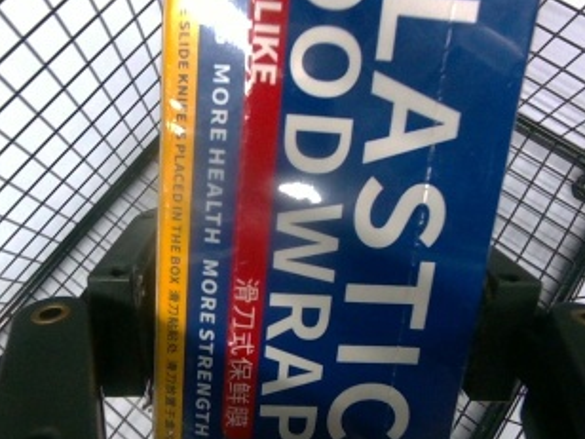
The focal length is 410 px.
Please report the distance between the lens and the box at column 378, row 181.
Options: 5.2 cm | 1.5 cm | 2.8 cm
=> 5.2 cm
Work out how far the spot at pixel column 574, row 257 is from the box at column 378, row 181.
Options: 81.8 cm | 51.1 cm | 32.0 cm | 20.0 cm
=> 20.0 cm
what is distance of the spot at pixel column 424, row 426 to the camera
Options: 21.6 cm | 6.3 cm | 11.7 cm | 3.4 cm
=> 6.3 cm
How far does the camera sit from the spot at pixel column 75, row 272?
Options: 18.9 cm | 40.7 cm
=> 18.9 cm
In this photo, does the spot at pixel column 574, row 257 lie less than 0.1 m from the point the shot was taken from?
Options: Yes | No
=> No
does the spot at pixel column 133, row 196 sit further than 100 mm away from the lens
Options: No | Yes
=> Yes
